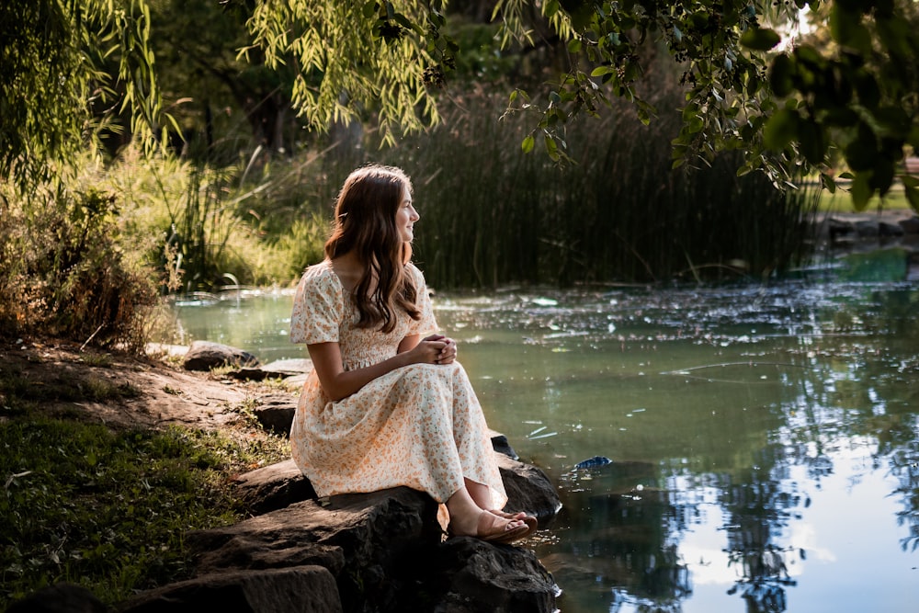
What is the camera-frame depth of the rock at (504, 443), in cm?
385.0
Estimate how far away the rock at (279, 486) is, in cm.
313.7
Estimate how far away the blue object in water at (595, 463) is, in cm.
400.0
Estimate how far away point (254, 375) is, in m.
4.973
